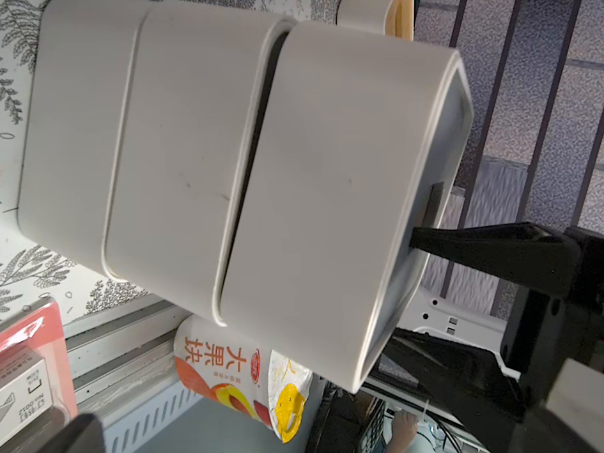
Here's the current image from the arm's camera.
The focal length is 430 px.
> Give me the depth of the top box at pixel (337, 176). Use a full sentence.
The z-distance from the camera to the top box at pixel (337, 176) is 0.146 m.
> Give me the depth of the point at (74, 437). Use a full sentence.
The z-distance from the camera to the point at (74, 437) is 0.089 m.
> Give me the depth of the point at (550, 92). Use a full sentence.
The z-distance from the camera to the point at (550, 92) is 0.722 m.
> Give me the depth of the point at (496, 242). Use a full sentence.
The z-distance from the camera to the point at (496, 242) is 0.191 m.
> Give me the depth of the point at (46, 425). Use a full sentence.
The z-distance from the camera to the point at (46, 425) is 0.243 m.
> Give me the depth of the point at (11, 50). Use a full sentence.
The z-distance from the camera to the point at (11, 50) is 0.188 m.
